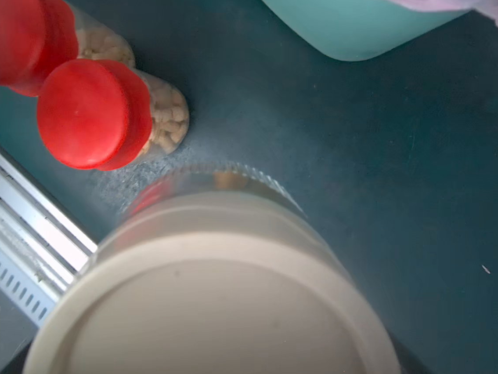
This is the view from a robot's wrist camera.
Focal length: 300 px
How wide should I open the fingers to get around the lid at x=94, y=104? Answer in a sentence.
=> It's about 0.070 m across.
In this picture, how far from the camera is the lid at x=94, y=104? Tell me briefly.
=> Roughly 0.178 m.
